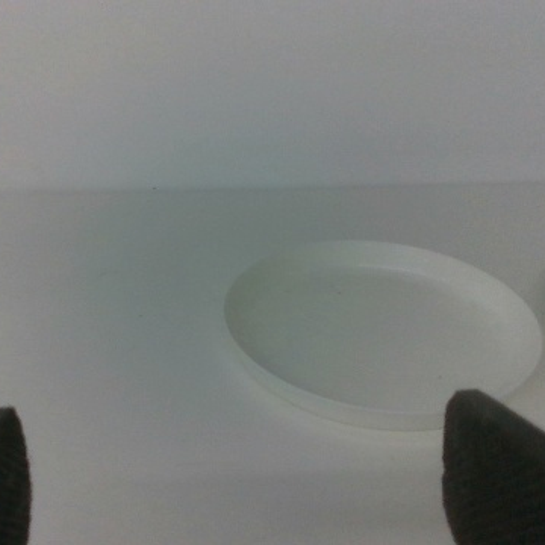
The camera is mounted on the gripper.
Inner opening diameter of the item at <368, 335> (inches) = 6.8
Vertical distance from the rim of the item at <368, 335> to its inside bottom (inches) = 0.6
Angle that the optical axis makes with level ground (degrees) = 29
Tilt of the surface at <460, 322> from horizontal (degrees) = 2
